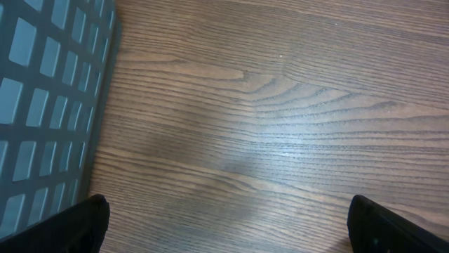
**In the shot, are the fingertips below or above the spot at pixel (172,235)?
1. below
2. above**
2

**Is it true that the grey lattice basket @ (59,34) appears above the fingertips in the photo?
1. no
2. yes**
2

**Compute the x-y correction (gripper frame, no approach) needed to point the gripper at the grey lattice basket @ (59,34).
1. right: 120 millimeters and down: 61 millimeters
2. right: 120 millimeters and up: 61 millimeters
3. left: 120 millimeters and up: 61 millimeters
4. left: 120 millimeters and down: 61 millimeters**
3

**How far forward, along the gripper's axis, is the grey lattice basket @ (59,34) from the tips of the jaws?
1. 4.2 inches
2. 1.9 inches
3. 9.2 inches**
1

